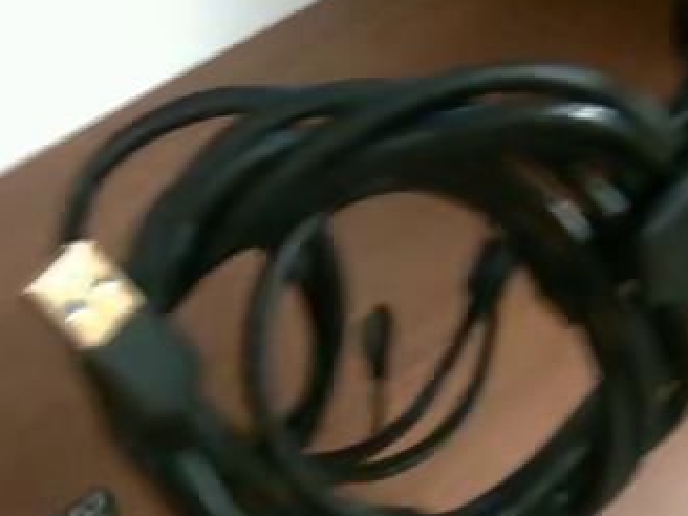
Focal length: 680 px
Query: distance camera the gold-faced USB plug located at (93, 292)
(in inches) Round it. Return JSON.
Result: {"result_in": 4}
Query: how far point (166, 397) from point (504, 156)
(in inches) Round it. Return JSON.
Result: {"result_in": 3}
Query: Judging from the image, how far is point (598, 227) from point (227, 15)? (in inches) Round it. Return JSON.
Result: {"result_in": 26}
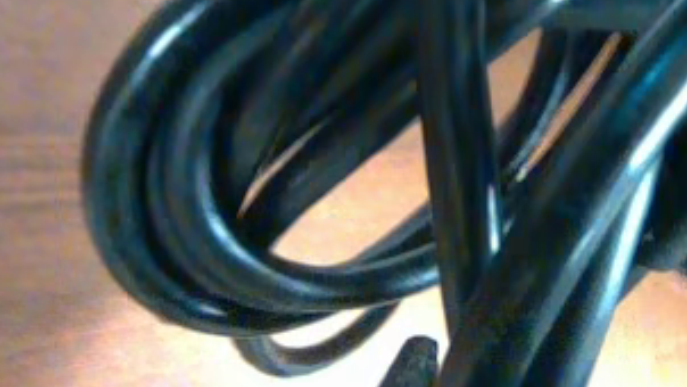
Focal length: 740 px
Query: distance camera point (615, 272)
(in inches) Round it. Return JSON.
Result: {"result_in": 3}
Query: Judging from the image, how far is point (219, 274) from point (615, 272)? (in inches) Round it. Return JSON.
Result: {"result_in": 2}
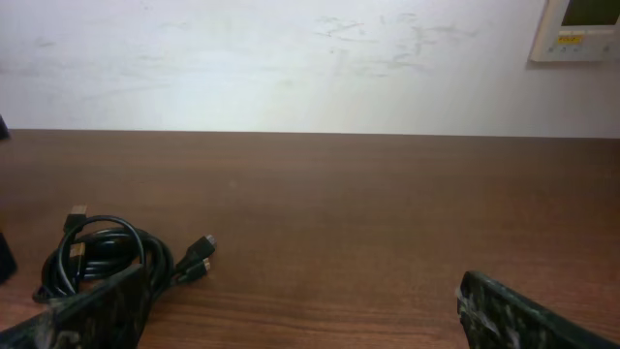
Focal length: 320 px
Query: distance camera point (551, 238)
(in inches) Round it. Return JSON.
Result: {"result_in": 14}
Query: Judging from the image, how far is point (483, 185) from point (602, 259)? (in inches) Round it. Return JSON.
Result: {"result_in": 6}
